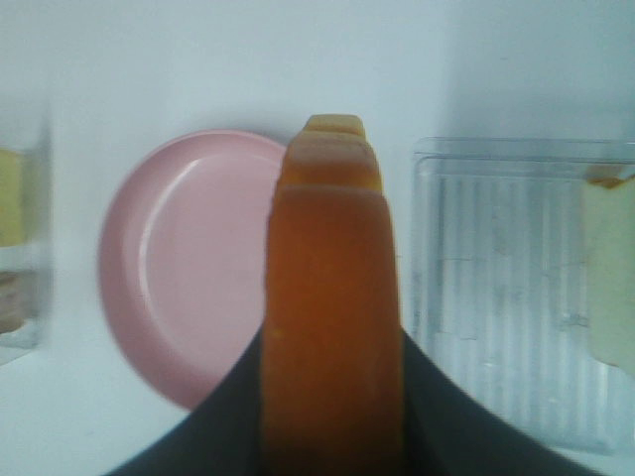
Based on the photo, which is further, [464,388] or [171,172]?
[171,172]

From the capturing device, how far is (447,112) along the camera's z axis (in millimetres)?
345

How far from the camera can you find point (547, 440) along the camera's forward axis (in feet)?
1.075

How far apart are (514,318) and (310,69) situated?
227 mm

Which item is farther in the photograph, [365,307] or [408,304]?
[408,304]

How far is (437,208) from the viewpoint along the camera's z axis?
34.5 cm

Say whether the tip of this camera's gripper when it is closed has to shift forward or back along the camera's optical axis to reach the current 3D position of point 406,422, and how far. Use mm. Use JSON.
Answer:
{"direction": "back", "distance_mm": 47}

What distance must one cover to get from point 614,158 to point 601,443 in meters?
0.182

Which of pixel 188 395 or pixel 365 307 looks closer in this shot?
pixel 365 307

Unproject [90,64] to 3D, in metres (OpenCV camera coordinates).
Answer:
(-0.189, -0.130, 0.418)

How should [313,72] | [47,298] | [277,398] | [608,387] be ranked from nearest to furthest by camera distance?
[277,398]
[608,387]
[313,72]
[47,298]

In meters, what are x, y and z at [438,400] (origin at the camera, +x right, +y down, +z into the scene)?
(0.019, 0.029, 0.079)

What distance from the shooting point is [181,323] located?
15.32 inches

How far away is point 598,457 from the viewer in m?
0.319

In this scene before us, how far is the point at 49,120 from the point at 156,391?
0.805 ft

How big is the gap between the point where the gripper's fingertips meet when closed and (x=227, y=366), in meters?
0.280

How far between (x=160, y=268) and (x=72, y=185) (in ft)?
0.363

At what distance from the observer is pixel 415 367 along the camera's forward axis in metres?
0.090

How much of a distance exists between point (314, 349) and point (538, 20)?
334mm

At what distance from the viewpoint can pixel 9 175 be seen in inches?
16.10

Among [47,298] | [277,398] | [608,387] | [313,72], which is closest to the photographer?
[277,398]

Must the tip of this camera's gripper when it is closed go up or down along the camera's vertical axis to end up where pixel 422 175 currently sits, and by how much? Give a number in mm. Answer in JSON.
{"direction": "up", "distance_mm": 63}

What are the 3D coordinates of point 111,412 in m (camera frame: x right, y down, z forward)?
(-0.170, 0.158, 0.413)

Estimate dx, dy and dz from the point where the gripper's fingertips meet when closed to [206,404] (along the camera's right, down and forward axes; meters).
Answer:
(-0.018, -0.001, -0.039)

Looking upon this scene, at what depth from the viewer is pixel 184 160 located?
37.9 cm

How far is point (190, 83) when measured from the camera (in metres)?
0.395

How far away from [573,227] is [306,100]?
0.204 m
